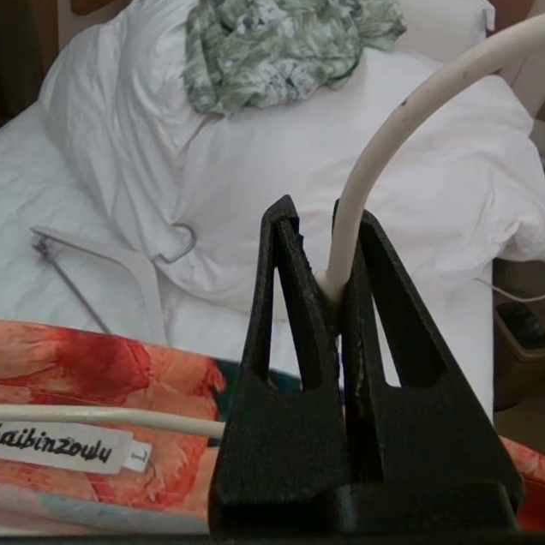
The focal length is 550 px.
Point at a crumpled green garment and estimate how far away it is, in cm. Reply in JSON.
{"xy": [269, 32], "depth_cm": 96.7}
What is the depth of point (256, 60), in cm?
94.3
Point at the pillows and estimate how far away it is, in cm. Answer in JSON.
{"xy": [278, 176], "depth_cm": 95.5}
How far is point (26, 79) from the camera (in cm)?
198.2
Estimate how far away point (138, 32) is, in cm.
104.0
